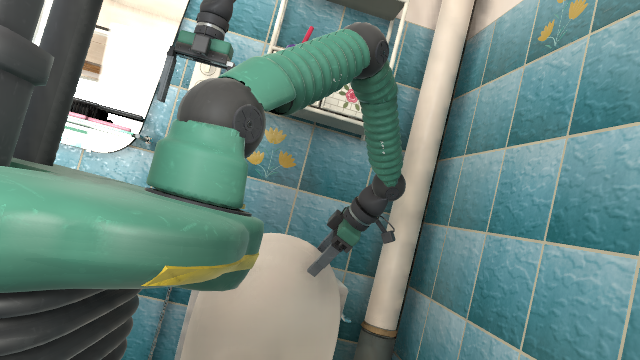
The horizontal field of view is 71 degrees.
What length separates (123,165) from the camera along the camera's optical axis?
1.241 metres

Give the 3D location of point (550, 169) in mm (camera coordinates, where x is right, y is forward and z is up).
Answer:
(431, 834, 20)

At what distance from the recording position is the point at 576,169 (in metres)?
0.766

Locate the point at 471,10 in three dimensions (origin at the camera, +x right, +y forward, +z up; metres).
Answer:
(0.447, 1.315, 0.500)

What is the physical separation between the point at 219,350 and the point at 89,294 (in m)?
0.722

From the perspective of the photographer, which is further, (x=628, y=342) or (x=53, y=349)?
(x=628, y=342)

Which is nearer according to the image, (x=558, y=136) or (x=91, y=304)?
(x=91, y=304)

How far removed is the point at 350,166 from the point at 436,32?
0.469 m

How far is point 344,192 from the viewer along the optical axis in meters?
1.331

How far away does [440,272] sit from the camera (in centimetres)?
116.5

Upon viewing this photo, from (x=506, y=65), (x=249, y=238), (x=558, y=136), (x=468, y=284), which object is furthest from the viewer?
(x=506, y=65)

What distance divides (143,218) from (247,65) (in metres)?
0.310

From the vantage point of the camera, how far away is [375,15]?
1349mm

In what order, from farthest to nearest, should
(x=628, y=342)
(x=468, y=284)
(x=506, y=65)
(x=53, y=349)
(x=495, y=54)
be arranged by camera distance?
(x=495, y=54) > (x=506, y=65) > (x=468, y=284) > (x=628, y=342) > (x=53, y=349)

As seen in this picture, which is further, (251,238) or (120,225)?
(251,238)

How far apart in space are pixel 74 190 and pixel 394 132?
0.637m

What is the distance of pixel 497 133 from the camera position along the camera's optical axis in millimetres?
1063

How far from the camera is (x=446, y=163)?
1311mm

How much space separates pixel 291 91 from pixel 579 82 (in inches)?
22.45

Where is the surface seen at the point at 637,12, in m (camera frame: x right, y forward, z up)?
(0.515, 0.723, 0.272)

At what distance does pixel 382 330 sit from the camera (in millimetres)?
1222

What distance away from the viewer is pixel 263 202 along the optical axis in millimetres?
1294

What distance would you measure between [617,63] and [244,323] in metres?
0.902
